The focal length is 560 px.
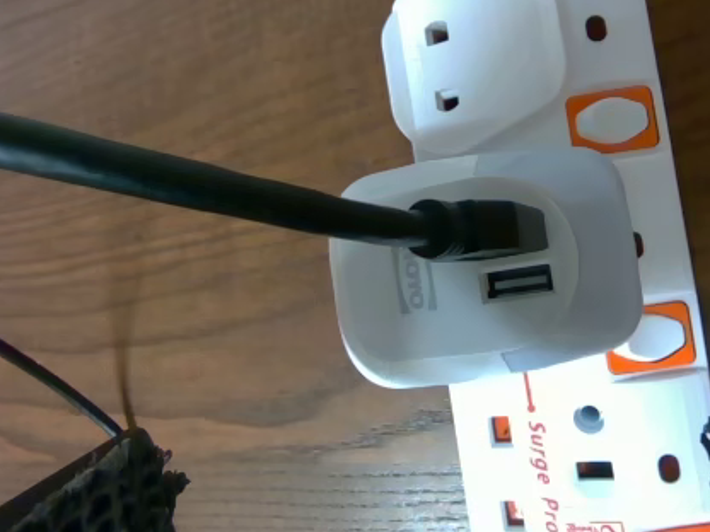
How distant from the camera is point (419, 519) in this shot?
0.181 meters

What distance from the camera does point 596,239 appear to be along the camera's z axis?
0.332 feet

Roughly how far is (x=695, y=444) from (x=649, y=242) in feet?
0.161

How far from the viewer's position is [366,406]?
0.188 metres

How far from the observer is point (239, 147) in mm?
209

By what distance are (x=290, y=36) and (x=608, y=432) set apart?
16.3 cm

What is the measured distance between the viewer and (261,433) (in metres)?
0.208

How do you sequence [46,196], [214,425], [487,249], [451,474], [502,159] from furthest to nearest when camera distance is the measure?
1. [46,196]
2. [214,425]
3. [451,474]
4. [502,159]
5. [487,249]

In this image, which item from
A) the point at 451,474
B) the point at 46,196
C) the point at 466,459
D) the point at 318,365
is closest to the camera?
the point at 466,459

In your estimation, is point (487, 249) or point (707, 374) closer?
point (487, 249)

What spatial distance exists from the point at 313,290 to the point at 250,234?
0.033m

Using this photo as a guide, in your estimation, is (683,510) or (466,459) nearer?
(683,510)

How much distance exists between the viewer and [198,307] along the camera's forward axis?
22.0 centimetres

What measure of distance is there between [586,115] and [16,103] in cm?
25.0

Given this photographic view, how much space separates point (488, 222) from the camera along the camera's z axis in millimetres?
82

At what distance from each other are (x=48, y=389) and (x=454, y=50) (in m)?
0.227

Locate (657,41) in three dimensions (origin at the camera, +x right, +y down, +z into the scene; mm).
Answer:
(85, -63, 145)

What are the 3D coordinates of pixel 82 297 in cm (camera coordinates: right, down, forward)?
(-11.4, 1.3, 24.8)

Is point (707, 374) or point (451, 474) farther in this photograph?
point (451, 474)

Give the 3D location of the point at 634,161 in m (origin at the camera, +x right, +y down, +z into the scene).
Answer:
(0.069, -0.026, 0.129)

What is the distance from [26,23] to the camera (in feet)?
0.852

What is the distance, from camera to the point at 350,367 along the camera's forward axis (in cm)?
19.0

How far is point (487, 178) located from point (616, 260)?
30 mm
